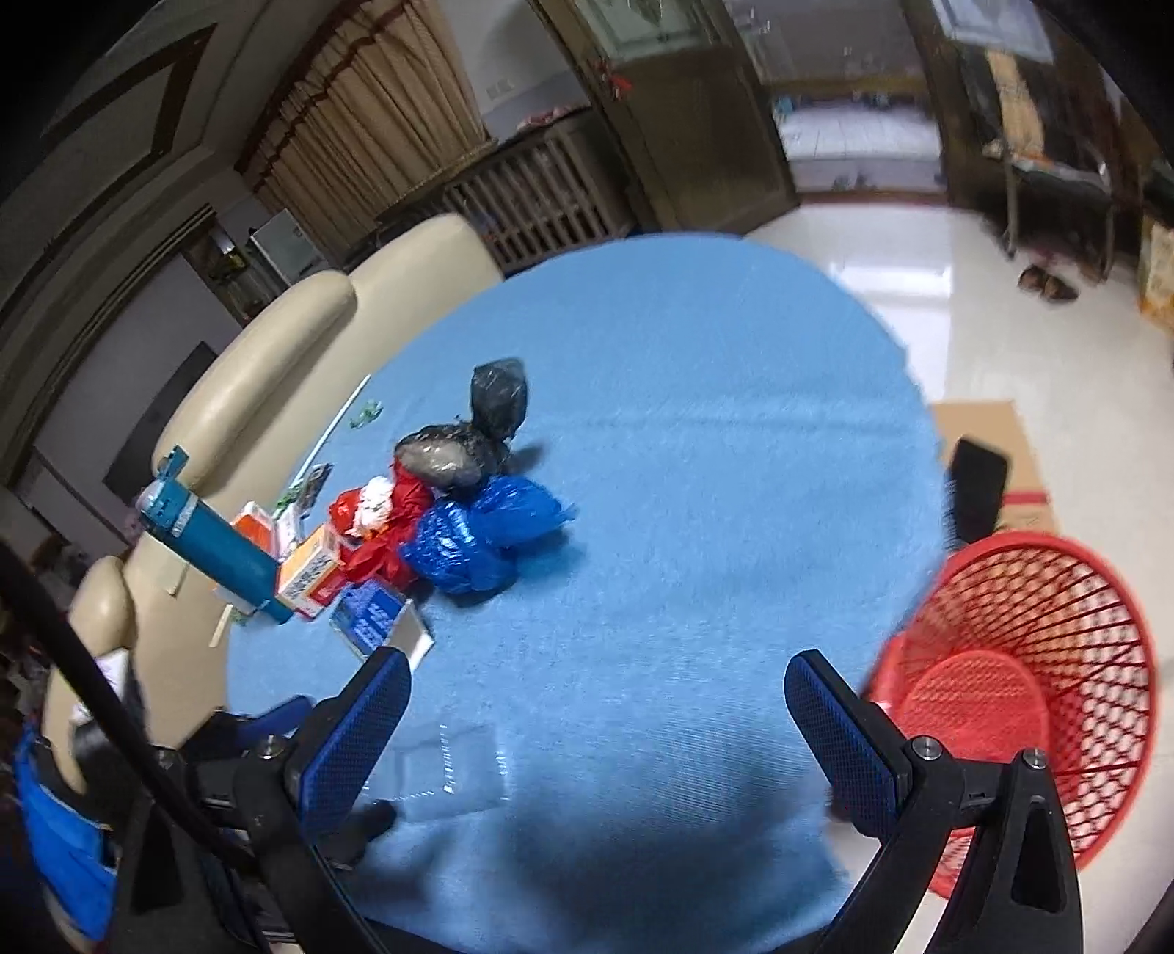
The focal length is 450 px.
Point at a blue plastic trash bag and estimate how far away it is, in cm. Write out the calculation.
Position in the image: (515, 511)
Opposite edges: (496, 546), (539, 485)
Size in pixels = sqrt((539 - 496)^2 + (546 - 485)^2) = 75 px
True size: about 4.6 cm
Depth = focal length * true size / size in pixels = 450 * 4.6 / 75 = 27.6 cm
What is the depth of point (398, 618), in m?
0.274
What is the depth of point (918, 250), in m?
1.236
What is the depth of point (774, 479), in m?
0.252
